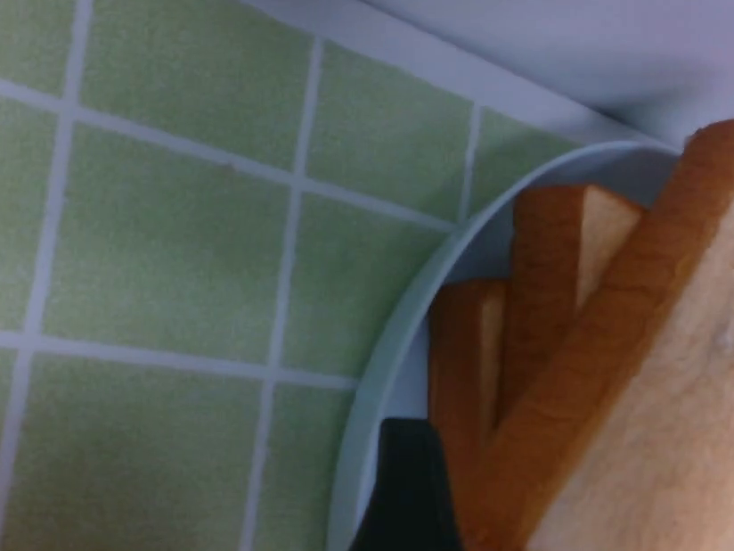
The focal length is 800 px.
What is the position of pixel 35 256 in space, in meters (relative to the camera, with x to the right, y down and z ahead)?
(-0.057, -0.003, 0.135)

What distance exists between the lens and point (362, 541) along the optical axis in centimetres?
8.8

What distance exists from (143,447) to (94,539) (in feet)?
0.059

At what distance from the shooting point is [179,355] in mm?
151

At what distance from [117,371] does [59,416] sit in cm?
1.3

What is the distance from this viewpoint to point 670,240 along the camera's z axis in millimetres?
169

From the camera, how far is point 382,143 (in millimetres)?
185

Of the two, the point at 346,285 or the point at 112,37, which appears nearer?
the point at 112,37

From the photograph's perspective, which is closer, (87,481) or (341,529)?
(87,481)

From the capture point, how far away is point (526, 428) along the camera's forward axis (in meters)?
0.146

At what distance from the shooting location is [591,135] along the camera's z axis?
0.772ft

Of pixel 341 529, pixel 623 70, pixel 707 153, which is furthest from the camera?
pixel 623 70

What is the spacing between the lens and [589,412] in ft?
0.473

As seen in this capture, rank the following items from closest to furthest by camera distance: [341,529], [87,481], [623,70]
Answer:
[87,481]
[341,529]
[623,70]

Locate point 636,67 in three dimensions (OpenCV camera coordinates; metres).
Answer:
(0.067, -0.052, 0.208)

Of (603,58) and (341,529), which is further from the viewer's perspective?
(603,58)

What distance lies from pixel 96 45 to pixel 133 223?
33mm

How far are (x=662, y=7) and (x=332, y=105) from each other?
0.237ft

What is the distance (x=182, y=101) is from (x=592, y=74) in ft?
0.371

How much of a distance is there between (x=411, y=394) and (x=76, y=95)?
9.3 cm

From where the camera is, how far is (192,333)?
0.153 m

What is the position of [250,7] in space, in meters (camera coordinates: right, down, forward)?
(-0.024, -0.055, 0.164)

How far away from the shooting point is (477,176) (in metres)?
0.204
